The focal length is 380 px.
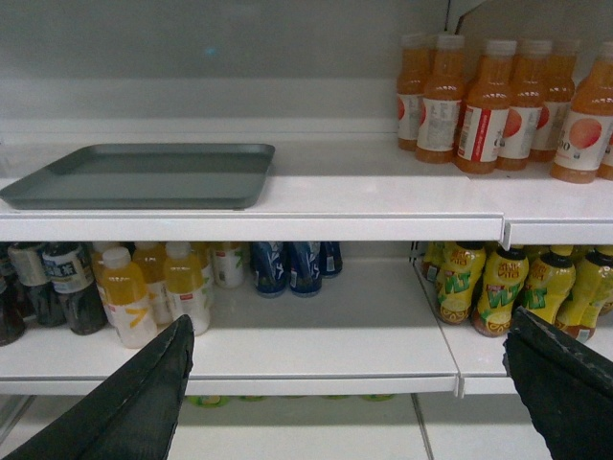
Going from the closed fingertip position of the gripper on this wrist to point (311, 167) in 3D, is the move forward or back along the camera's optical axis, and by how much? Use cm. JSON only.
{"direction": "forward", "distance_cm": 55.0}

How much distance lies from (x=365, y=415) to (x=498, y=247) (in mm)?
479

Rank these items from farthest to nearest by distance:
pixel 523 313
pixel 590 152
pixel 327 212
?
pixel 590 152 > pixel 327 212 > pixel 523 313

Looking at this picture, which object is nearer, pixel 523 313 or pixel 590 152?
pixel 523 313

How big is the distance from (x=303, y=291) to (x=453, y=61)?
507 mm

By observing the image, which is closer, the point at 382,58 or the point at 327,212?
the point at 327,212

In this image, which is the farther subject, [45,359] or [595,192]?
[45,359]

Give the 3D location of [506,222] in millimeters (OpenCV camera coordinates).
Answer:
(252, -16, 502)

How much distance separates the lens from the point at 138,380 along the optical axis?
2.90 inches

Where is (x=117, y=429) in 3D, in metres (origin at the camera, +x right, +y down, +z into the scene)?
(-0.034, 0.034, 0.066)

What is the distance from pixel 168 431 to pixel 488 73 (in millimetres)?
650

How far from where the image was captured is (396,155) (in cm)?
71.0

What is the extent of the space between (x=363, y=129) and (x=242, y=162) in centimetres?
27.2

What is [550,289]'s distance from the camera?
0.64m

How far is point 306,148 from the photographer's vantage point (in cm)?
74.6

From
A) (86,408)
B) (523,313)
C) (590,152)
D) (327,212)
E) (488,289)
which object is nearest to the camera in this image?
(86,408)

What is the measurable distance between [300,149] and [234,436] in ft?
2.03

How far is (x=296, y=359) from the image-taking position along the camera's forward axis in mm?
671

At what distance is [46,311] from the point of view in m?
0.72

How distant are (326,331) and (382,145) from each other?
380mm

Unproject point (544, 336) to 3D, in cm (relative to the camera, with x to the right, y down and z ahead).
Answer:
(5.3, 2.3, 8.8)

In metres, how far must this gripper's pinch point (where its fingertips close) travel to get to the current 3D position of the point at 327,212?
0.40

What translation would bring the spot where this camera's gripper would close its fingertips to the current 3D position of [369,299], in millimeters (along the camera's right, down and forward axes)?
(109, 113, 712)

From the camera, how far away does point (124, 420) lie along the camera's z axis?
6.8cm

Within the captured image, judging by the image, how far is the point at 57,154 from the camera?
72.2 centimetres

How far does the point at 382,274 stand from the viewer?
89.4cm

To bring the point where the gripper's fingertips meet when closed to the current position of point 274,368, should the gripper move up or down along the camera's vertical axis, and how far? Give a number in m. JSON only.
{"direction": "down", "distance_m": 0.204}
